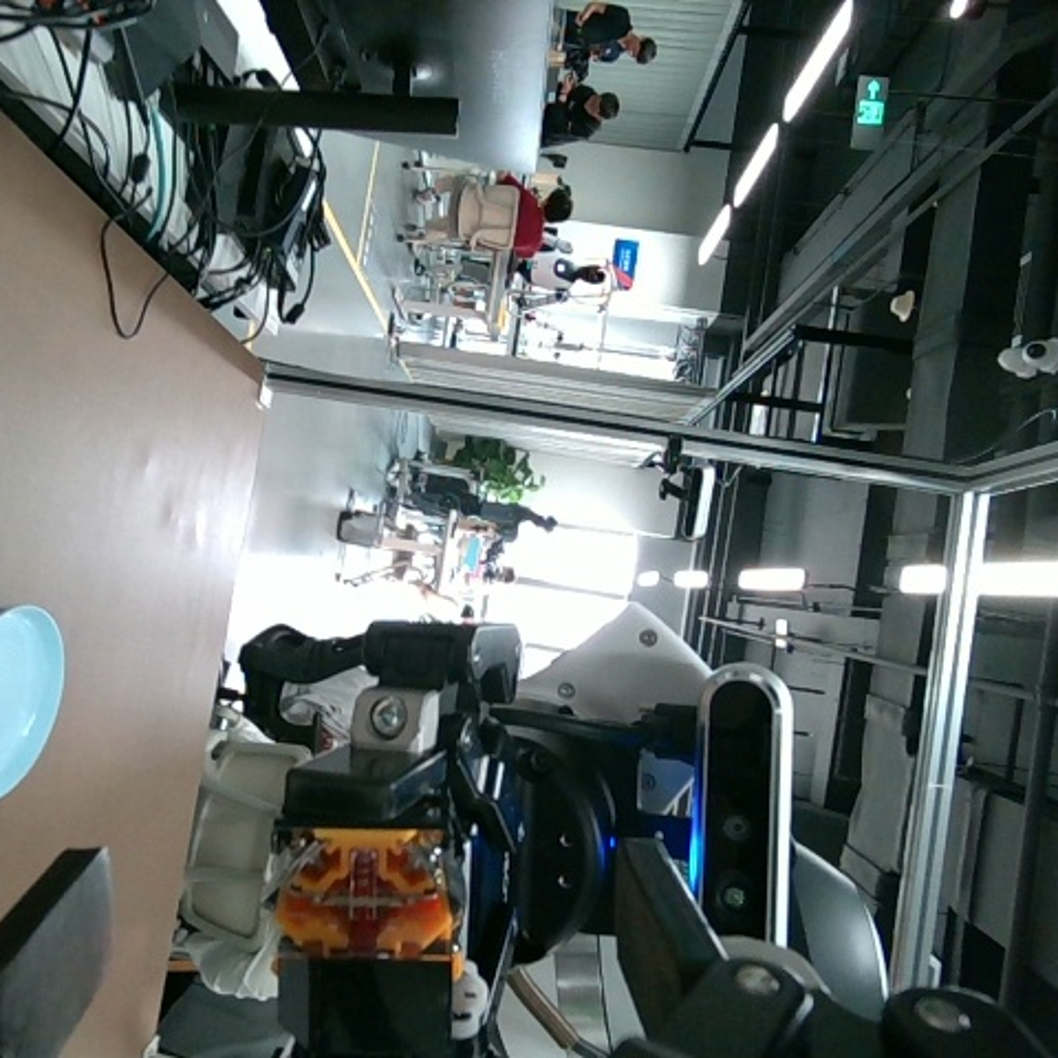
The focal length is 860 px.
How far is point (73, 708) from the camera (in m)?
0.96
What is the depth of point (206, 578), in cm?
133.6
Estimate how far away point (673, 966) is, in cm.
11.4
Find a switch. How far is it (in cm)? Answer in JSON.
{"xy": [375, 904], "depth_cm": 20.8}
